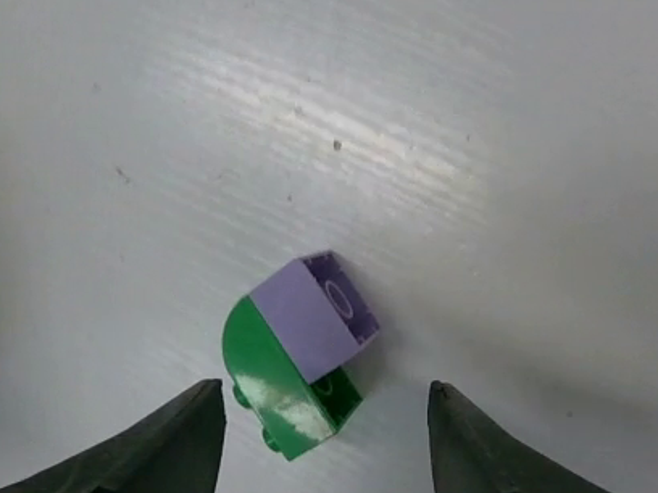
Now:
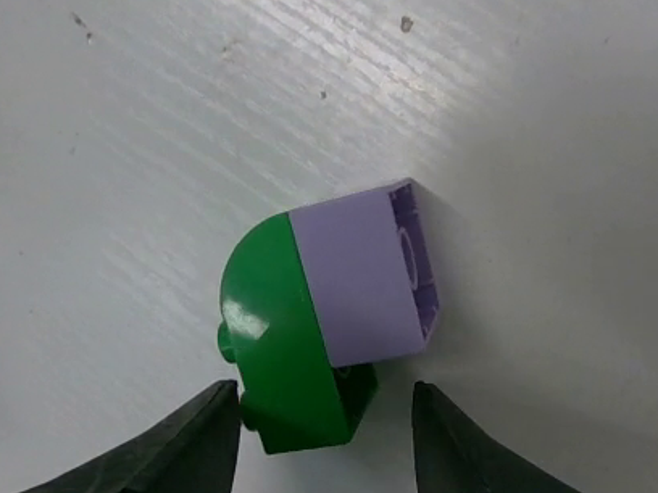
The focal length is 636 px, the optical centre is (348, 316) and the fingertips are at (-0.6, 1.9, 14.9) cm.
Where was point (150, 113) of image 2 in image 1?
[173, 226]
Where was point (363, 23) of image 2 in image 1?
[309, 148]
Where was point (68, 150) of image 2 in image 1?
[119, 259]
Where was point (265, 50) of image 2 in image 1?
[246, 174]
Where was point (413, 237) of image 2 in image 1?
[342, 285]
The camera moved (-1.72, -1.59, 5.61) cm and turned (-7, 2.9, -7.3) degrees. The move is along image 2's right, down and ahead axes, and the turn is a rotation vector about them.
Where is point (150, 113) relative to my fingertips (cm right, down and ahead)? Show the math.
In image 1: (173, 226)
Lens distortion: small
Without the rotation = (173, 226) rotated by (7, -2.9, 7.3) degrees = (151, 118)
Shift in y = 118 - 113 = 5 px, too small to triangulate
Depth by eye ~ 15.2 cm
Right of the camera = (x - centre x) * depth / focal length = (150 - 348) * 15.2 / 636 = -4.7 cm
Down from the camera = (y - centre y) * depth / focal length = (113 - 316) * 15.2 / 636 = -4.9 cm
Offset = (right, down, depth) - fingertips = (-4.7, -4.9, 15.2) - (-0.6, 1.9, 14.9) = (-4.1, -6.8, 0.3) cm
Between the fingers? no
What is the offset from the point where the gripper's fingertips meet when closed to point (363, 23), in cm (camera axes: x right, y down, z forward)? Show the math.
In image 1: (309, 148)
Lens distortion: small
Without the rotation = (309, 148) rotated by (7, -2.9, 7.3) degrees = (302, 55)
Shift in x = 302 - 363 = -61 px
Pixels from centre = 302 - 348 = -46 px
Depth = (focal length * move right - pixels from centre * move ahead) / shift = (636 * (-1.72) - (-46) * 5.61) / (-61) = (-1093.92 - (-258.06)) / (-61) = -835.86 / (-61) = 13.7 cm
Right of the camera = (x - centre x) * depth / focal length = (363 - 348) * 13.7 / 636 = 0.3 cm
Down from the camera = (y - centre y) * depth / focal length = (23 - 316) * 13.7 / 636 = -6.3 cm
Offset = (right, down, depth) - fingertips = (0.3, -6.3, 13.7) - (-0.6, 1.9, 14.9) = (0.9, -8.2, -1.2) cm
Between the fingers? no
